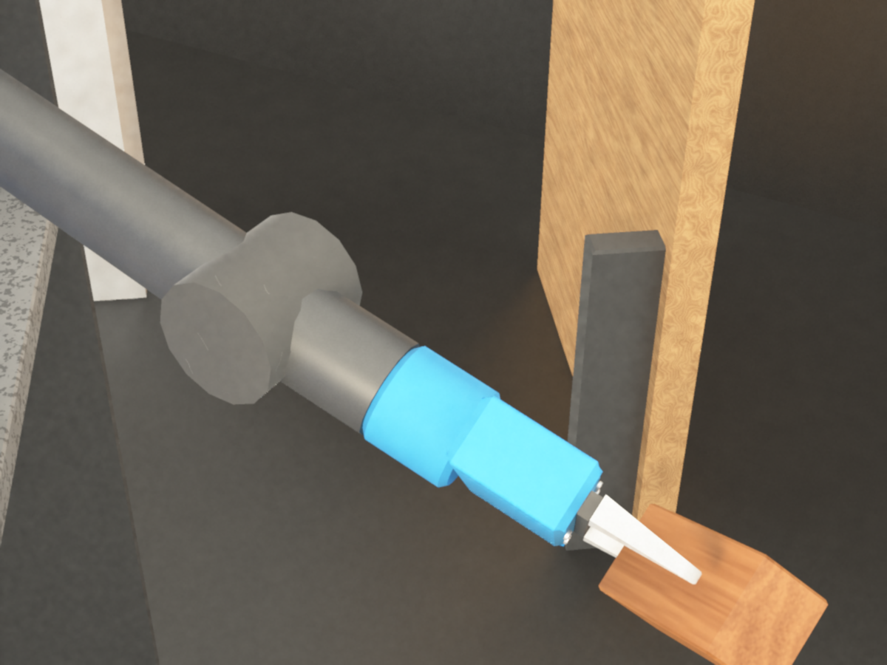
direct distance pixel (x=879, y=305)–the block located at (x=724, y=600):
7.2 feet.
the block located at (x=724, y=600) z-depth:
1.7 feet.
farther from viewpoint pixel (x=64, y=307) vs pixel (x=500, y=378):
Pixel (x=500, y=378).
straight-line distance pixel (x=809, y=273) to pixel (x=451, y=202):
2.5 feet.
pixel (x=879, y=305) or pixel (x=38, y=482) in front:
Pixel (x=38, y=482).
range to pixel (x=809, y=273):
8.8 feet.
